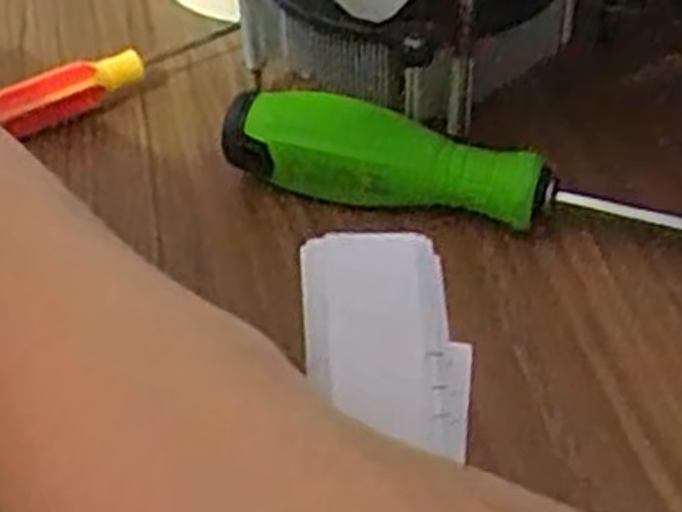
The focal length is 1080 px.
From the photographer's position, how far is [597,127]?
0.399m

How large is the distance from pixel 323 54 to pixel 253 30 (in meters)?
0.032

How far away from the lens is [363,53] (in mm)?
318

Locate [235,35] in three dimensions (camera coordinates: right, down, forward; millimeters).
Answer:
(-37, -78, 382)

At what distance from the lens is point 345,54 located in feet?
1.065

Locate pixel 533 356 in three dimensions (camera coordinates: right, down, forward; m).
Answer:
(0.050, 0.026, 0.277)

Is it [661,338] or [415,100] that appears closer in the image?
[661,338]

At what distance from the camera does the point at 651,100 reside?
1.316ft

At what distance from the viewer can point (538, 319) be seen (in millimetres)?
285

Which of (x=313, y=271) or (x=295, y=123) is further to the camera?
(x=295, y=123)

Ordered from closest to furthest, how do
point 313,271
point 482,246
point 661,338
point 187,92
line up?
point 313,271, point 661,338, point 482,246, point 187,92

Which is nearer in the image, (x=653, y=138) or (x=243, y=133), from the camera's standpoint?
(x=243, y=133)

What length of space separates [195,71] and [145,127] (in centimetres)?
2.8

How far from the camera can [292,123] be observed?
0.307m

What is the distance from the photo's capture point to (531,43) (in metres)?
0.338

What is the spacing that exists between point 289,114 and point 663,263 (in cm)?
11.4

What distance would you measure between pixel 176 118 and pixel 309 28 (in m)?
0.065

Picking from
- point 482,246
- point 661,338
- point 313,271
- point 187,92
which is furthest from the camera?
point 187,92

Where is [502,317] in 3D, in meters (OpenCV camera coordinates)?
(0.043, 0.016, 0.287)

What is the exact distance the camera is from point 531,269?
0.299 metres

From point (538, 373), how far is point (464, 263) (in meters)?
0.044

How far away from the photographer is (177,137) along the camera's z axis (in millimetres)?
363

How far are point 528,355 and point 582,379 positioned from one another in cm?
1.6
